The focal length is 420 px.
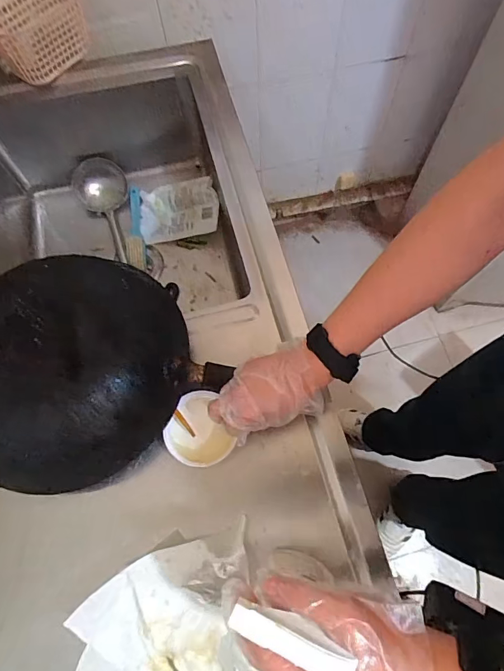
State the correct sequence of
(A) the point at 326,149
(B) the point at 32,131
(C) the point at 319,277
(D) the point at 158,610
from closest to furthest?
(D) the point at 158,610 < (B) the point at 32,131 < (A) the point at 326,149 < (C) the point at 319,277

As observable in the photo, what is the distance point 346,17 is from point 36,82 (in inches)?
26.81

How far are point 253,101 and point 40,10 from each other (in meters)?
0.505

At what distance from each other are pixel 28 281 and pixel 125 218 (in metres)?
0.467

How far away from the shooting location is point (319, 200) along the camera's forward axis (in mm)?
1396

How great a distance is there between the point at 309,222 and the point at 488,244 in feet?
4.083

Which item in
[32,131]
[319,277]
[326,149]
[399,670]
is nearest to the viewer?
[399,670]

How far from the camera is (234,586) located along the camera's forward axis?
331 mm

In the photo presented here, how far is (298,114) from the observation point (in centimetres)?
115.6

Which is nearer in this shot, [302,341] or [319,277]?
[302,341]

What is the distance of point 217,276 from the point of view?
90.4 cm

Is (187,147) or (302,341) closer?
(302,341)

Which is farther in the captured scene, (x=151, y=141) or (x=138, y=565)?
(x=151, y=141)

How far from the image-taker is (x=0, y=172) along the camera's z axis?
88.6cm

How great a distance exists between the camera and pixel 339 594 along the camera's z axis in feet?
1.030

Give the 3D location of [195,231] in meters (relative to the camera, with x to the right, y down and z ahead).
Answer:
(-0.119, -0.223, 0.897)

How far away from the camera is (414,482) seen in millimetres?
1157

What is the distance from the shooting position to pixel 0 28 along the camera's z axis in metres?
0.746

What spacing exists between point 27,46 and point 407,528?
4.436 feet

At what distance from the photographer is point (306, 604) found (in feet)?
1.000

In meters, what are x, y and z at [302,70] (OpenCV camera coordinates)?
(0.128, -0.668, 1.037)

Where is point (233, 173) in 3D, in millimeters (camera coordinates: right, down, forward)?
(-29, -266, 684)

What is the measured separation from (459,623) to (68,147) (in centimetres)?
102.2
